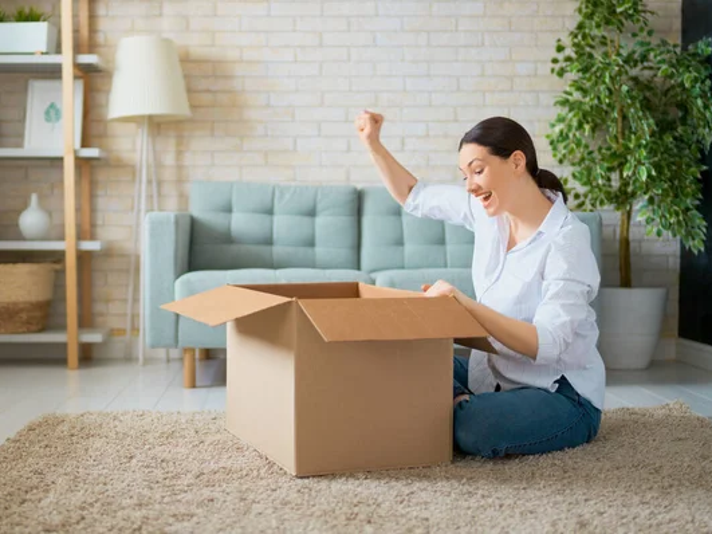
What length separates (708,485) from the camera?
6.59 feet

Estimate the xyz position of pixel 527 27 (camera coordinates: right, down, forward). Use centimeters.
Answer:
(80, -111, 432)

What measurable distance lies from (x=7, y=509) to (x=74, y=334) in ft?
7.31

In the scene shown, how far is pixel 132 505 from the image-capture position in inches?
71.4

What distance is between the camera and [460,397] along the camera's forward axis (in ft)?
7.35

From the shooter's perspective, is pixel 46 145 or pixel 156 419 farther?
pixel 46 145

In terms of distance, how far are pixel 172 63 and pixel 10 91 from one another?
831 mm

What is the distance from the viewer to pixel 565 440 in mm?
2229

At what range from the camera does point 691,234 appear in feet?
12.7

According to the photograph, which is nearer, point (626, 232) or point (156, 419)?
point (156, 419)

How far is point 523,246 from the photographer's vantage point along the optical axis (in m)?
2.24

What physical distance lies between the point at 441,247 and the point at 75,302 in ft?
5.22

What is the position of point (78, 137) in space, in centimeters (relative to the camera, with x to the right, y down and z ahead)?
(-122, -57, 407)

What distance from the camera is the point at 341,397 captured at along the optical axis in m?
1.95

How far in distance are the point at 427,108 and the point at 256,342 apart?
2.42 metres

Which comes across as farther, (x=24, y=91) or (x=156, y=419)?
(x=24, y=91)

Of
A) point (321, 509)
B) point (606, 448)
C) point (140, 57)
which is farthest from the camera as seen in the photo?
point (140, 57)

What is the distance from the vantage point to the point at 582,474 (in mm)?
2055

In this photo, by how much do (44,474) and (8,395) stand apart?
52.8 inches

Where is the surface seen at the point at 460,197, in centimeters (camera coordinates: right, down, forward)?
(28, -19, 250)

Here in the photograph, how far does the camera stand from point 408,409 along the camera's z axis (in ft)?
6.62

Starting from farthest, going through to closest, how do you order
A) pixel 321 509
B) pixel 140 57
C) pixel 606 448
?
pixel 140 57, pixel 606 448, pixel 321 509

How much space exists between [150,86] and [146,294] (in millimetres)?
959
